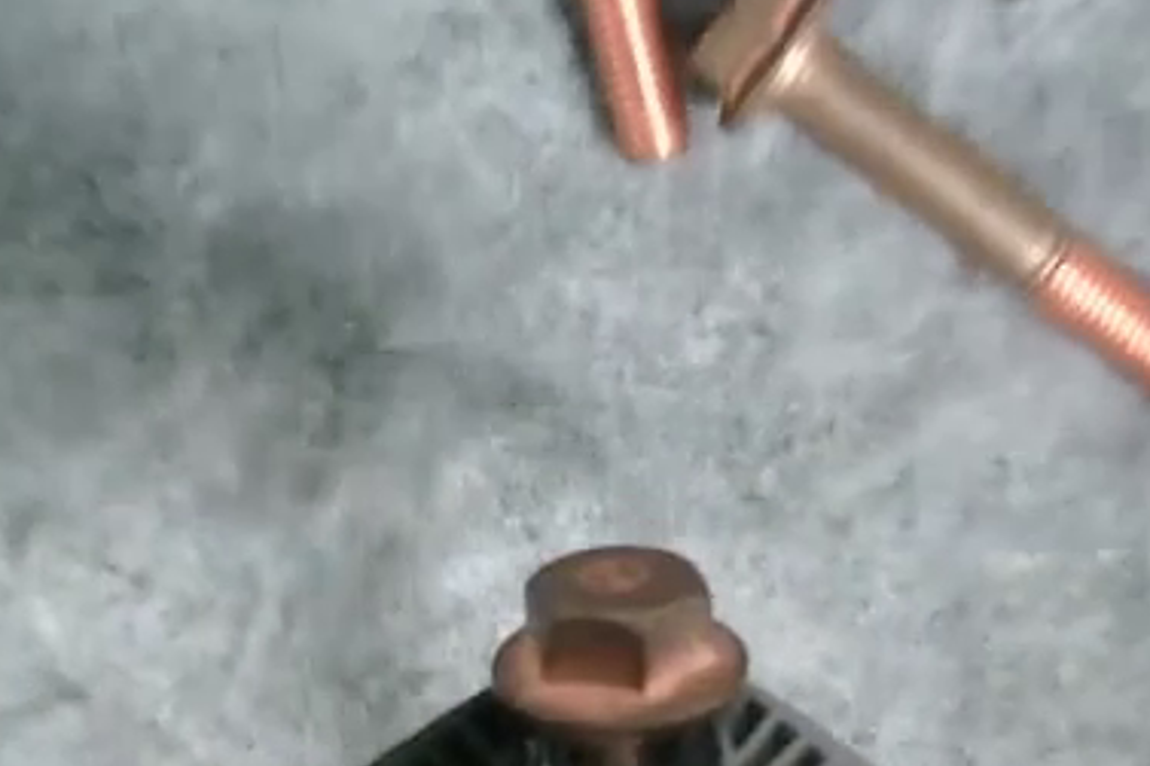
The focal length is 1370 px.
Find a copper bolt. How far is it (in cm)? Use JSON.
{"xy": [770, 56], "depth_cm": 14.7}
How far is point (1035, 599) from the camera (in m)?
0.18
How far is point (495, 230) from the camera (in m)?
0.17
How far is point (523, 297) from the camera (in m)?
0.17
